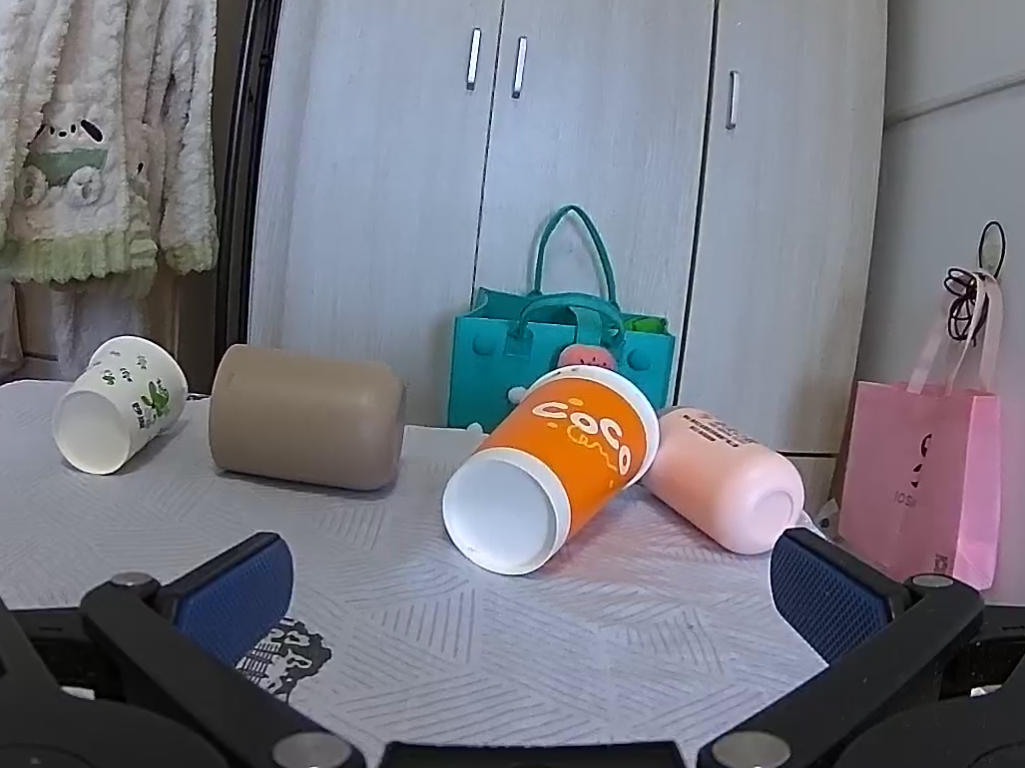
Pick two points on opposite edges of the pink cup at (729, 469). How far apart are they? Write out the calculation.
Real size ~ 5.7 cm
Opposite edges: (696, 528), (748, 437)
Size in pixels = sqrt((748 - 696)**2 + (528 - 437)**2) = 105 px
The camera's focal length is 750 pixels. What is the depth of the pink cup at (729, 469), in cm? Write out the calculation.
Distance from the camera = focal length * real size / size in pixels = 750 * 5.7 / 105 = 40.7 cm
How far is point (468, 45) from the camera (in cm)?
104.8
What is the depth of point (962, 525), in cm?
78.3
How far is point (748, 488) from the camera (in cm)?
36.8
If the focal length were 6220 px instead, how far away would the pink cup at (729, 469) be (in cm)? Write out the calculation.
Distance from the camera = focal length * real size / size in pixels = 6220 * 5.7 / 105 = 337.7 cm
